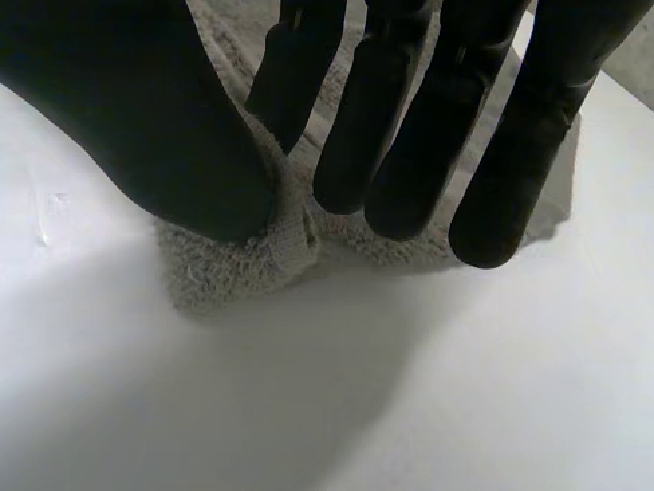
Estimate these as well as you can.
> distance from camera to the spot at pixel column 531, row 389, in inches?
Its depth is about 10.7 inches.
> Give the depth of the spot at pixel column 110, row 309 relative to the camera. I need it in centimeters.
That's 22.0 centimeters.
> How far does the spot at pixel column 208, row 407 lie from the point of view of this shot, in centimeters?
Estimated at 21.2 centimeters.
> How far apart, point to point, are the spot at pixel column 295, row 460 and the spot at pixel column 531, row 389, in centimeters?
Estimated: 13.3 centimeters.
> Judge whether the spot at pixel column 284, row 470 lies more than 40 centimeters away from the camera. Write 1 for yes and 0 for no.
0
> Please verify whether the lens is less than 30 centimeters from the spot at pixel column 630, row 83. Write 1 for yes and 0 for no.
0
